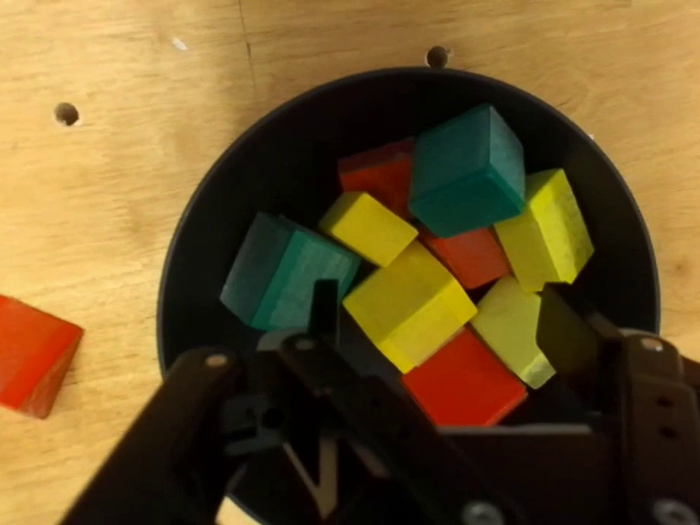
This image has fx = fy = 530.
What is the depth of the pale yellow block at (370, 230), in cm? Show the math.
True size ≈ 3.1 cm
Opposite edges: (333, 204), (399, 251)
Size in the image = sqrt((399 - 333)^2 + (251 - 204)^2) = 81 px
Depth = focal length * true size / size in the image = 530 * 3.1 / 81 = 20.3 cm
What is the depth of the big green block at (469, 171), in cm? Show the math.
True size ≈ 4.2 cm
Opposite edges: (410, 196), (522, 150)
Size in the image = sqrt((522 - 410)^2 + (196 - 150)^2) = 121 px
Depth = focal length * true size / size in the image = 530 * 4.2 / 121 = 18.4 cm
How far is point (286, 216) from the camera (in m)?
0.219
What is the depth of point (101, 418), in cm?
24.3
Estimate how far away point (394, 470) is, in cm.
7.7
